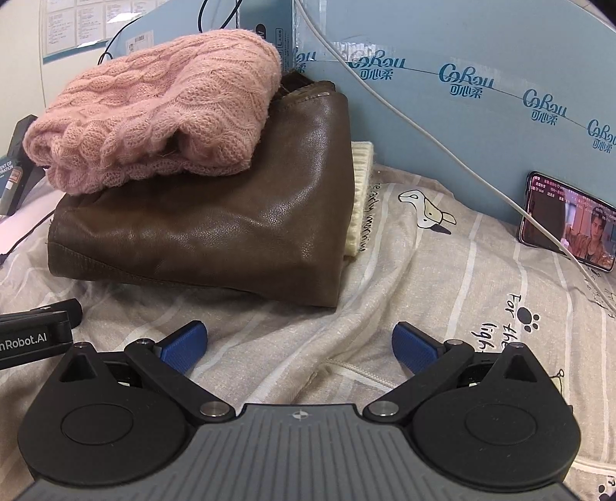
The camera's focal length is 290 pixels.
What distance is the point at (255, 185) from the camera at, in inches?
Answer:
The camera is 6.2 in from the point at (255, 185).
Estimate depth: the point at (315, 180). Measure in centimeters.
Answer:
I'd estimate 15.4 cm.
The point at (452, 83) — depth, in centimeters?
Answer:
I'd say 19.9 cm.
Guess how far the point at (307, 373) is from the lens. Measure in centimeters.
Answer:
It's roughly 12.2 cm from the lens.
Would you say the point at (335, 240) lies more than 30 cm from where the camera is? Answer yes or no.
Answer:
no
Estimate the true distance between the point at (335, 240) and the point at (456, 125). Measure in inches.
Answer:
roughly 7.3 in
